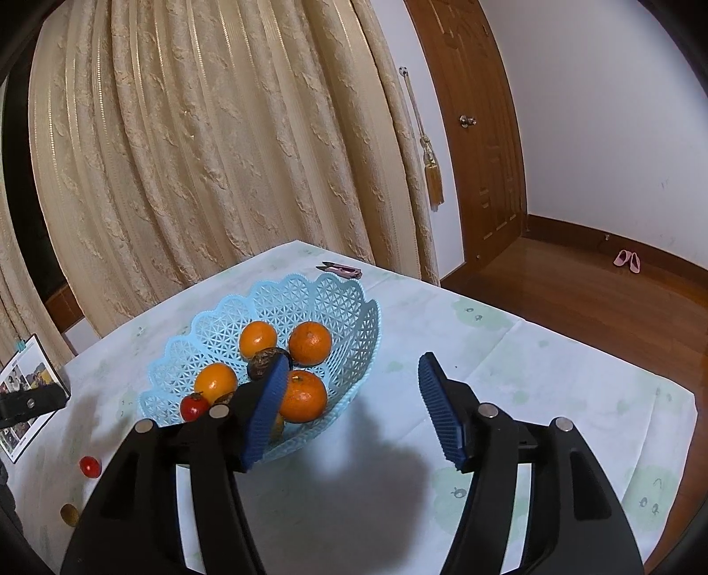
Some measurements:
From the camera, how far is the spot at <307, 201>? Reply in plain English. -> Along the camera's viewing axis, the spot at <307, 201> is 76.4 centimetres out.
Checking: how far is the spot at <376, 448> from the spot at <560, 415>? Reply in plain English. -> The distance of the spot at <376, 448> from the spot at <560, 415> is about 12.5 centimetres.
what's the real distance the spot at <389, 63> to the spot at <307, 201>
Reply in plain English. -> Straight-line distance, the spot at <389, 63> to the spot at <307, 201>: 57.8 centimetres.
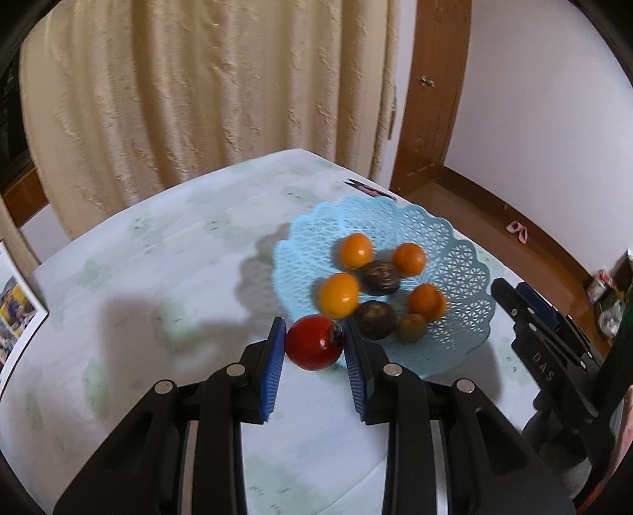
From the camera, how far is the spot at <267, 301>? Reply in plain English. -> Along the camera's viewing axis, the spot at <267, 301> is 24.2 centimetres out.
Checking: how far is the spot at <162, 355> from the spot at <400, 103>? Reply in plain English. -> The distance of the spot at <162, 355> from the spot at <400, 103> is about 147.3 centimetres.
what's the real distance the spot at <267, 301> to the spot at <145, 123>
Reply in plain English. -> Straight-line distance, the spot at <267, 301> to the spot at <145, 123>: 57.9 centimetres.
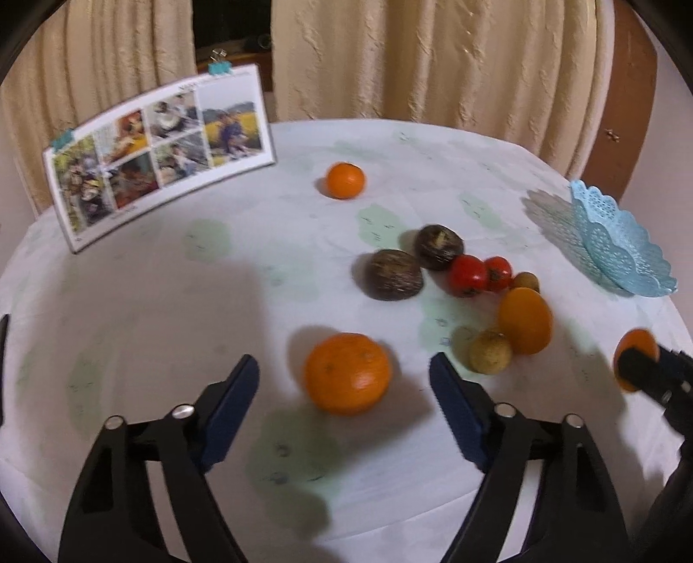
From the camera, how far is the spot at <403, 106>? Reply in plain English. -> Along the camera's viewing axis, the spot at <403, 106> is 54.3 centimetres out.
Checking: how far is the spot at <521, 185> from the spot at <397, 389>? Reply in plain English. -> The distance of the spot at <521, 185> from the spot at <397, 389> is about 37.5 centimetres.
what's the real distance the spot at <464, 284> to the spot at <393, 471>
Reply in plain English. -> Straight-line distance, the spot at <464, 284> to the spot at <393, 471>: 12.2 centimetres.
